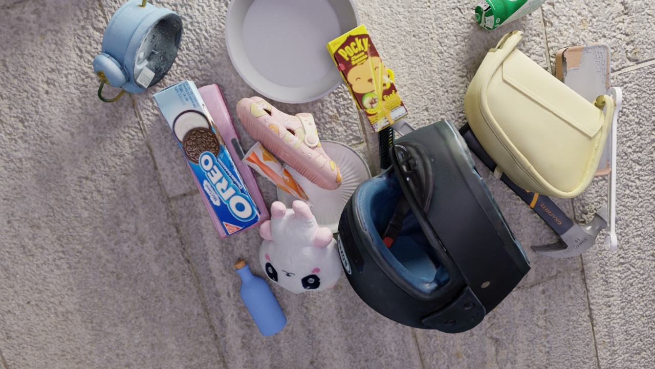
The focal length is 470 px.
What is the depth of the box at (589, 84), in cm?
76.9
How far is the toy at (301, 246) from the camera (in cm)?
71.7
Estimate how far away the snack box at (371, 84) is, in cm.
69.7
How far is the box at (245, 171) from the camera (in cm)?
73.5
